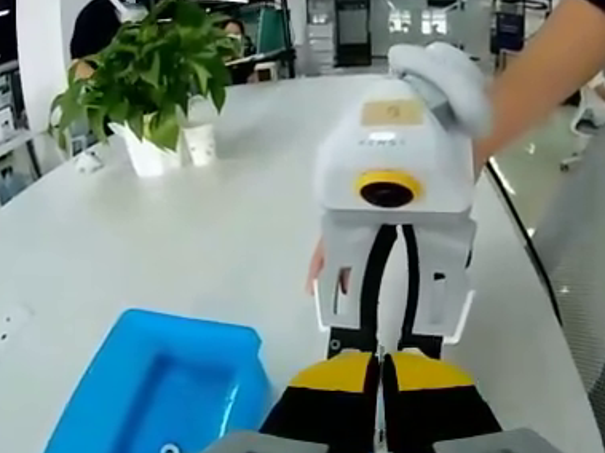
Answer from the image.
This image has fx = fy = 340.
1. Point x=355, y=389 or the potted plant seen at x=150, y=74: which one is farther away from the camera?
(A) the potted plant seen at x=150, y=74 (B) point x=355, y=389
A
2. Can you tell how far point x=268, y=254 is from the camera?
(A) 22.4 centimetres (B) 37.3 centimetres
B
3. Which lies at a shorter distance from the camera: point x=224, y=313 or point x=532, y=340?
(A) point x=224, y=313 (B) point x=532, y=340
B
